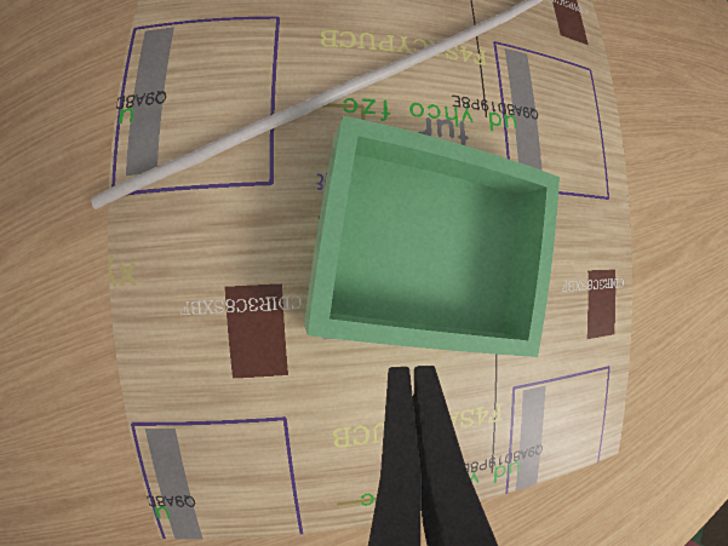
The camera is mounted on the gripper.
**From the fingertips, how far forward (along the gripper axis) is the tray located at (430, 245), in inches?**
About 4.2 inches

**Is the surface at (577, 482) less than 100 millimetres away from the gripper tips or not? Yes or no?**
No

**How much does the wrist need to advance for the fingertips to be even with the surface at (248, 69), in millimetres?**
About 124 millimetres

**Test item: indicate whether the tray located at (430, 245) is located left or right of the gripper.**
Right

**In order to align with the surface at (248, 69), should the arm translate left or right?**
Left

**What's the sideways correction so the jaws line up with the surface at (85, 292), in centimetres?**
Left: 14.6 centimetres

